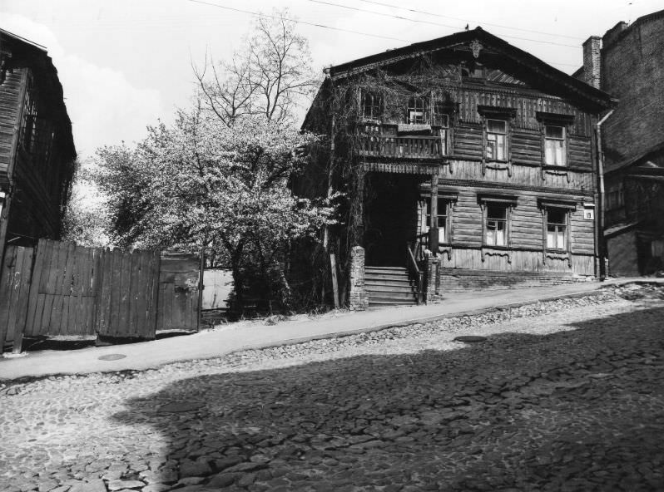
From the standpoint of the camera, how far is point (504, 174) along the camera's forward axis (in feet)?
66.1

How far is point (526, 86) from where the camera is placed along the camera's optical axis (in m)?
20.7

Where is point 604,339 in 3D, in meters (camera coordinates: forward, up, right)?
(8.81, -1.71, 4.97)

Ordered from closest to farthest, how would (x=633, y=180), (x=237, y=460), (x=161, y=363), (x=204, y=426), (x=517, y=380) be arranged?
1. (x=237, y=460)
2. (x=204, y=426)
3. (x=517, y=380)
4. (x=161, y=363)
5. (x=633, y=180)

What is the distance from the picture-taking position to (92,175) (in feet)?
78.1

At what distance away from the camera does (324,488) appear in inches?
148

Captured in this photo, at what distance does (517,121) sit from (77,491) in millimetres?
20654

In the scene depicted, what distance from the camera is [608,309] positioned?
40.5ft

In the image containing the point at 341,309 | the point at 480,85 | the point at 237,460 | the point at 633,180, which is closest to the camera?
the point at 237,460

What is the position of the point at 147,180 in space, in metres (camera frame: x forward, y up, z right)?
(20.71, 2.80, -7.90)

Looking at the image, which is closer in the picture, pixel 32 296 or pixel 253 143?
pixel 32 296

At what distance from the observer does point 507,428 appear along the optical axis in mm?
4928

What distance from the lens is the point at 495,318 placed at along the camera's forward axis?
1240cm

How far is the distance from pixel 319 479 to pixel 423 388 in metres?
2.91

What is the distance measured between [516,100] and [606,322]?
42.3 ft

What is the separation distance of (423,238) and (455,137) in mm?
4646

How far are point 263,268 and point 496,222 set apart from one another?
395 inches

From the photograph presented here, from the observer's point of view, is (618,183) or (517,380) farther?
(618,183)

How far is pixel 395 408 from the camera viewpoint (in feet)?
18.9

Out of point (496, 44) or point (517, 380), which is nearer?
point (517, 380)

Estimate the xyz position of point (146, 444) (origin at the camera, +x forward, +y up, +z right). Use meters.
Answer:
(4.75, -1.95, -1.83)

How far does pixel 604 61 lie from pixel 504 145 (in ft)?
50.1

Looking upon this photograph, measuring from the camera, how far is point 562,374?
679 centimetres
